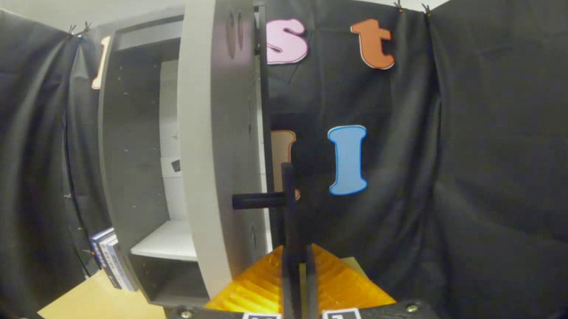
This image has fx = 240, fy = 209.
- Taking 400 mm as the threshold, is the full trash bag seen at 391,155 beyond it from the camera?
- not visible
- depth from camera for the spot at 381,37
(Unit: millimeters)
- ~414 mm
- Checking: how far is the spot at 106,184 from the spot at 329,51 in millimeters?
- ~435 mm
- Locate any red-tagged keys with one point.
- red-tagged keys not found
- Can the camera see the white shelf right now?
- yep
